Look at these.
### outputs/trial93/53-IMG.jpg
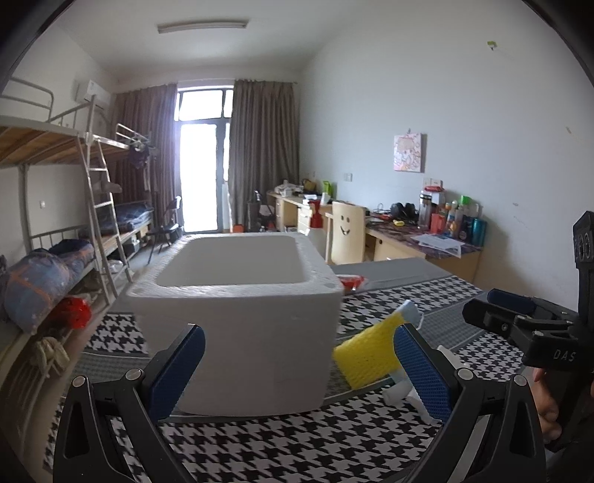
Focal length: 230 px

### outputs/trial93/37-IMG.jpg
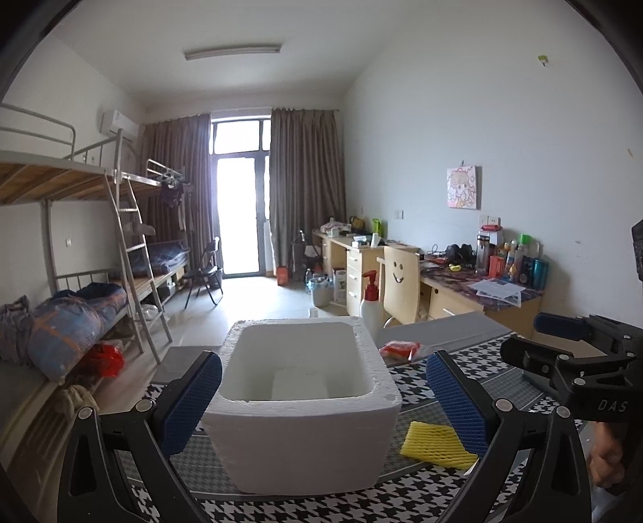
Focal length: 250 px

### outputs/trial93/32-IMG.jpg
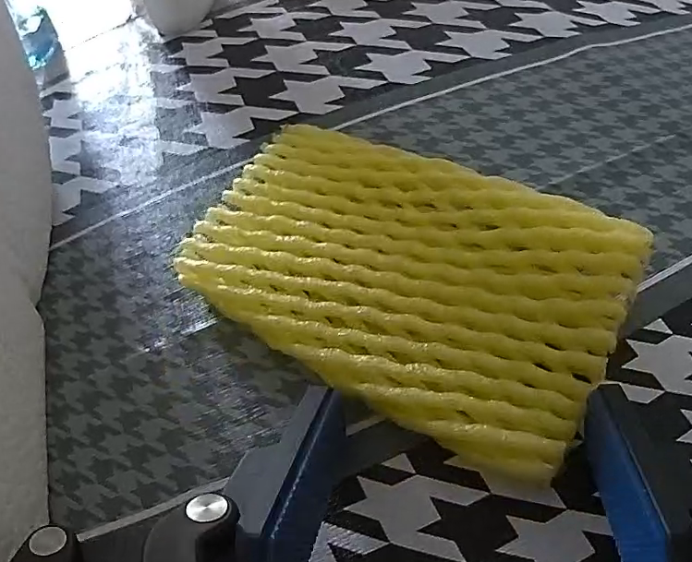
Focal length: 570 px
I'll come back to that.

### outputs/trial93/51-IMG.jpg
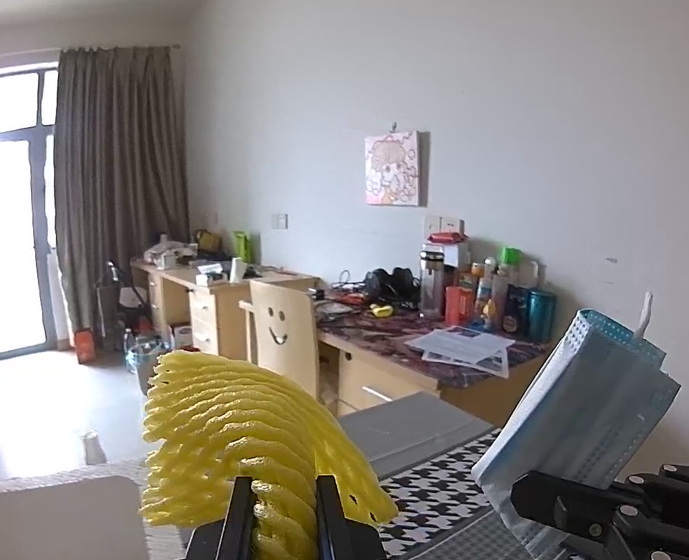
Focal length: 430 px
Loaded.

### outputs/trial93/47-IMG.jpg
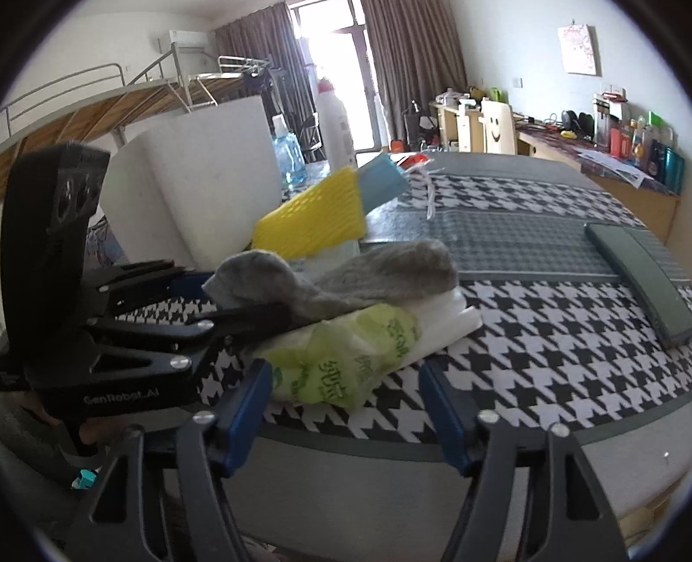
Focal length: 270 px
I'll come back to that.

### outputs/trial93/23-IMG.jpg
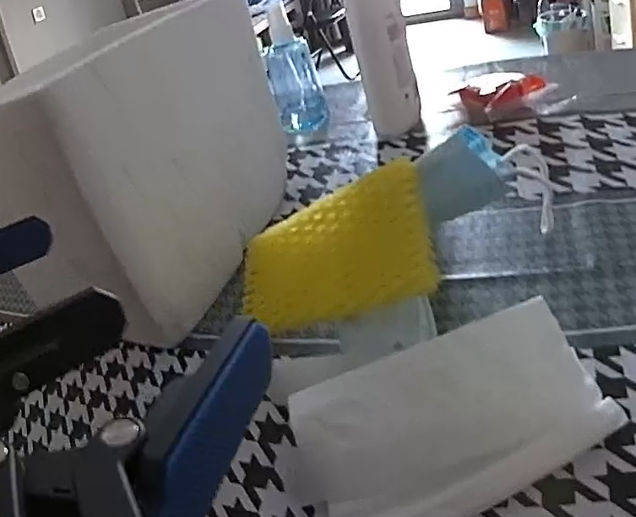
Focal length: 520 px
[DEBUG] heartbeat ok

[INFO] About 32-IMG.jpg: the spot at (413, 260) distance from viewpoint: 13 cm
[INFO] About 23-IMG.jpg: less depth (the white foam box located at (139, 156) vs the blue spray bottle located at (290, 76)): the white foam box
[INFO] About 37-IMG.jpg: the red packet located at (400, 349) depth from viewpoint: 50 cm
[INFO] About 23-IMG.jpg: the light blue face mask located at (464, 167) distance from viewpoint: 23 cm
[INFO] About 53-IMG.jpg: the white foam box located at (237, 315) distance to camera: 16 cm
